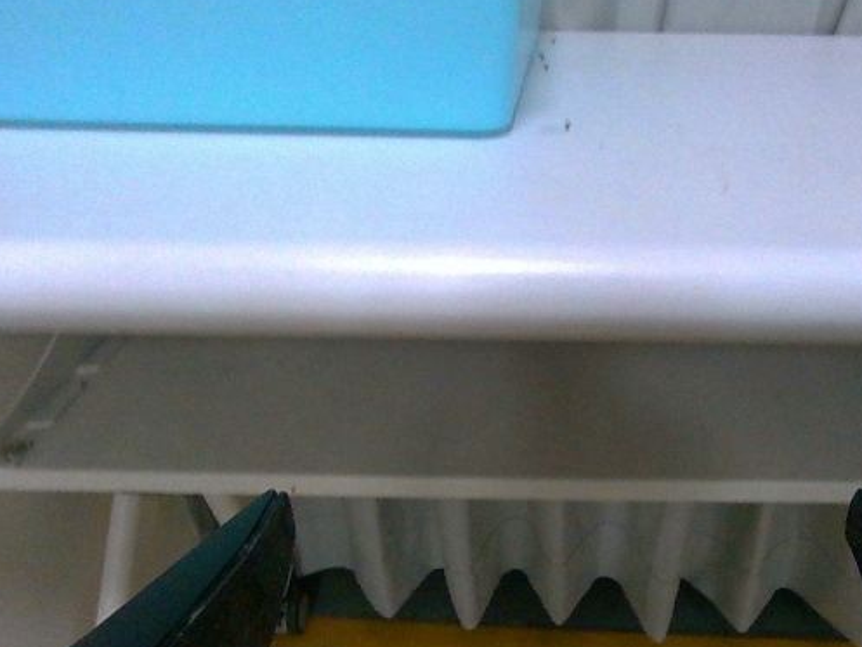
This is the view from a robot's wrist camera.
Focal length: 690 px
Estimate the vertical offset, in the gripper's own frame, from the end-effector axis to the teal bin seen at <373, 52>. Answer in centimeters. up: 3.4 centimetres
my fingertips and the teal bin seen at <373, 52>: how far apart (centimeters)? approximately 23.5 centimetres
